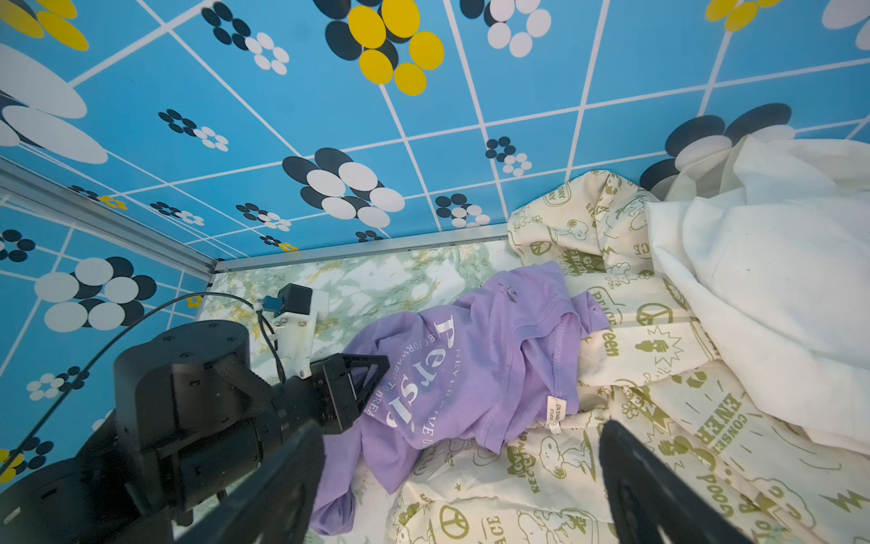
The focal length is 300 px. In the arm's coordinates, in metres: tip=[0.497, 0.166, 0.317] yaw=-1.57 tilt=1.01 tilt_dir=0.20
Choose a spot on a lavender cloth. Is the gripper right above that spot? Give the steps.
Lavender cloth: pixel (481, 356)
Spot straight below the gripper: (529, 443)
Offset right in the picture ≈ -0.037 m
Offset up in the picture ≈ 0.077 m
Picture right, in the arm's axes = (cos(yaw), sin(yaw)) = (cos(-1.57), sin(-1.57)) = (0.001, -1.000)
Picture up, in the arm's axes = (-sin(yaw), cos(yaw)) = (1.000, 0.001)
Move = offset right · picture right + offset up · picture up = -0.037 · (0.001, -1.000) + 0.077 · (1.000, 0.001) = (0.077, 0.037) m
New position = tip + move = (0.497, 0.166) + (0.077, 0.037) = (0.574, 0.203) m
Distance to move = √(0.077² + 0.037²) = 0.085 m
Lined up (within 0.02 m)? 0.085 ≥ 0.02, so no
